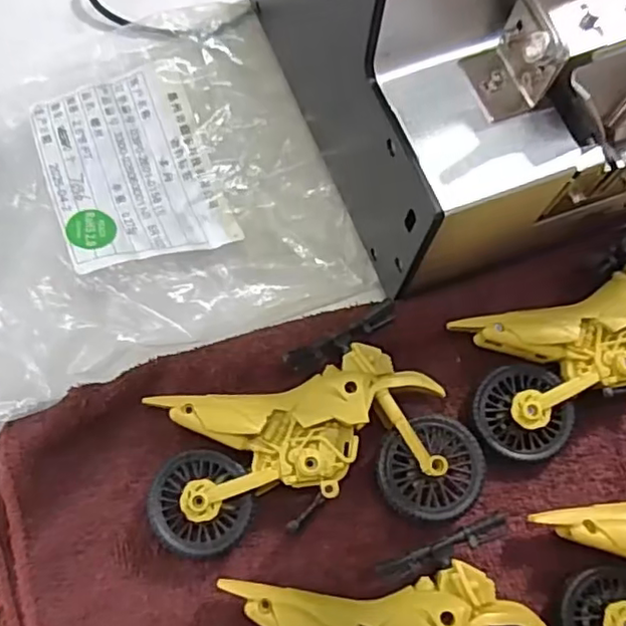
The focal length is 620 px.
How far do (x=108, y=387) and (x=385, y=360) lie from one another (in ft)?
0.347

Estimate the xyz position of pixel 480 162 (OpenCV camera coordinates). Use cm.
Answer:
(5.1, -4.6, 19.6)

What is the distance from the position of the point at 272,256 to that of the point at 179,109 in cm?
8.3

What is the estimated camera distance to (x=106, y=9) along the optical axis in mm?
306

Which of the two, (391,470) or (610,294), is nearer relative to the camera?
(391,470)

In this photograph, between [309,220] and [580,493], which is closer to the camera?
[580,493]

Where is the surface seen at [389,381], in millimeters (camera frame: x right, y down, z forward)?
(28, 25, 228)

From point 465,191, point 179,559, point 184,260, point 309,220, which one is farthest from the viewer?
point 309,220

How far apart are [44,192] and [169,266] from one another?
0.221 ft

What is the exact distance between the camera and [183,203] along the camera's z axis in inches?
10.58

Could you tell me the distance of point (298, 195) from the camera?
278mm

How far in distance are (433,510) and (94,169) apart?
0.198 metres

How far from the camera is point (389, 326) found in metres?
0.245

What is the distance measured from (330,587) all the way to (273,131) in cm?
19.6

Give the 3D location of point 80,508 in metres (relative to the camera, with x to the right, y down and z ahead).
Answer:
(-0.087, 0.073, 0.222)

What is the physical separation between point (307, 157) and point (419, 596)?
187 millimetres

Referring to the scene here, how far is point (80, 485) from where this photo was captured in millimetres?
224

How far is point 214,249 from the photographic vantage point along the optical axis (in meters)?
0.254

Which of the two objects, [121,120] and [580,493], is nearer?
[580,493]

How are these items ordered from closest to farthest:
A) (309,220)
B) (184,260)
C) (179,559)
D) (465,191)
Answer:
(465,191), (179,559), (184,260), (309,220)

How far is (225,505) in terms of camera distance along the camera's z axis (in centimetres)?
21.9

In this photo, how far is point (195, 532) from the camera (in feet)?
0.706

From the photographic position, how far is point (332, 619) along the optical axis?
0.200 m
